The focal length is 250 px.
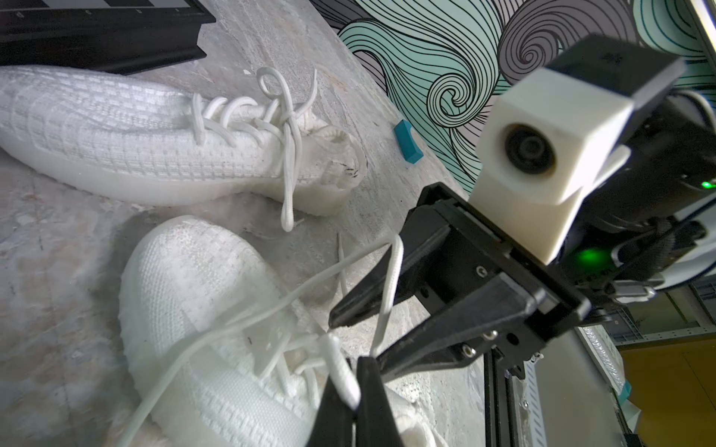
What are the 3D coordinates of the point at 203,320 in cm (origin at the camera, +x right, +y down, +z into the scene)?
(-8.1, 4.6, 13.5)

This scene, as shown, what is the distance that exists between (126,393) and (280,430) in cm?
8.0

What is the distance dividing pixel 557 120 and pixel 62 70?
0.800 feet

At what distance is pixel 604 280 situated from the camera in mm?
198

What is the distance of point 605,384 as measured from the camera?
0.640 metres

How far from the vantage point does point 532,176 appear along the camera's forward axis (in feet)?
0.307

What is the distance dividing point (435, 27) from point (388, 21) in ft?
0.329

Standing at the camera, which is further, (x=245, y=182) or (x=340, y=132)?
(x=340, y=132)

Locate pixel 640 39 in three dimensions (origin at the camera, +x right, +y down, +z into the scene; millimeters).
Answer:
(500, -308, 436)

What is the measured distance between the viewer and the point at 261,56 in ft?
1.058

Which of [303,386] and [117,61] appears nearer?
[303,386]

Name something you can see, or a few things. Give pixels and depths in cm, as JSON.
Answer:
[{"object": "blue block", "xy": [407, 142], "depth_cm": 46.9}]

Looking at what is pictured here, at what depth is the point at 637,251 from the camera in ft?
0.605

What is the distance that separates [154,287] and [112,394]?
0.052 metres

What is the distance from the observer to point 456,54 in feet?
1.749

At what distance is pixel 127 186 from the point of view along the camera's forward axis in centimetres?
15.0

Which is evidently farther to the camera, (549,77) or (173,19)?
(173,19)

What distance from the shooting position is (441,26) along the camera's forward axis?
51.5 centimetres
